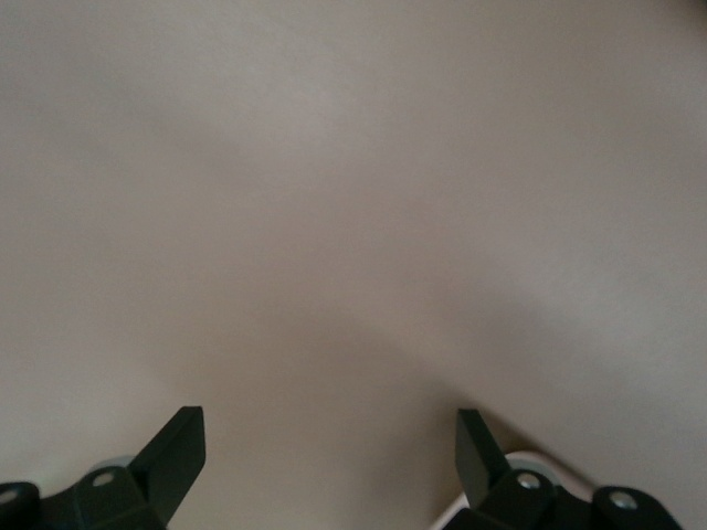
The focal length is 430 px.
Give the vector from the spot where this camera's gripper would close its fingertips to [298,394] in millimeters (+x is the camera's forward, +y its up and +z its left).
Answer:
(355, -89, 60)

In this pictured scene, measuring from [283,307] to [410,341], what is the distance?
0.501 ft

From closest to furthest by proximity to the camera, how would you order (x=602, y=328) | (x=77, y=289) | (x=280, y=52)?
(x=280, y=52) → (x=602, y=328) → (x=77, y=289)

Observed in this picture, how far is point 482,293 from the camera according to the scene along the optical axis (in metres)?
0.480

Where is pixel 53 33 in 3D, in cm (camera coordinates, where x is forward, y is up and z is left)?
(45.9, 25.5, 32.7)

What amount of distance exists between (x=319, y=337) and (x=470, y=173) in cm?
24.9

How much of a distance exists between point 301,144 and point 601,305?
376 mm

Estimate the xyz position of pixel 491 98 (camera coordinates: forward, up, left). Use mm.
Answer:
(441, 177, -139)

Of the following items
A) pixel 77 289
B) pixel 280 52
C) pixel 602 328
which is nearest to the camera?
pixel 280 52

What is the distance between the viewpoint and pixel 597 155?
444 millimetres

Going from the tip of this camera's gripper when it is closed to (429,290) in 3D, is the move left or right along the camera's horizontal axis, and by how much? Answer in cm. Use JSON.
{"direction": "right", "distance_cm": 9.2}

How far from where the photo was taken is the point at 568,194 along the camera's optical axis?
1.490 feet

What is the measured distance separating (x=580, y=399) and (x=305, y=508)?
1.202 feet

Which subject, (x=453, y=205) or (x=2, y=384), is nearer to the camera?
(x=453, y=205)

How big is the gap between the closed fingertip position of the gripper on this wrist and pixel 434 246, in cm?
33.6

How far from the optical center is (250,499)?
21.70 inches

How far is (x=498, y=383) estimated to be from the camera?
499 millimetres

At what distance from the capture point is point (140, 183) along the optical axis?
0.483 meters

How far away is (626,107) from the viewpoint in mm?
434

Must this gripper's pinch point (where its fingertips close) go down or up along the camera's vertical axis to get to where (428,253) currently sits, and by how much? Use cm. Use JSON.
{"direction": "up", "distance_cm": 8.0}

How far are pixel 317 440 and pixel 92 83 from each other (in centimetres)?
48.5

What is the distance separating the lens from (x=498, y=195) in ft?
1.507

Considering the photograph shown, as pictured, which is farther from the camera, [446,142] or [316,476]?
[316,476]

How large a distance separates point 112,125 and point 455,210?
392 mm

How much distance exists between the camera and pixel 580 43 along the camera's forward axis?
0.426 meters

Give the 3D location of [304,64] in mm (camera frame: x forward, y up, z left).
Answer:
(448, 216, 55)

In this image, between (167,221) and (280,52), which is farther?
(167,221)
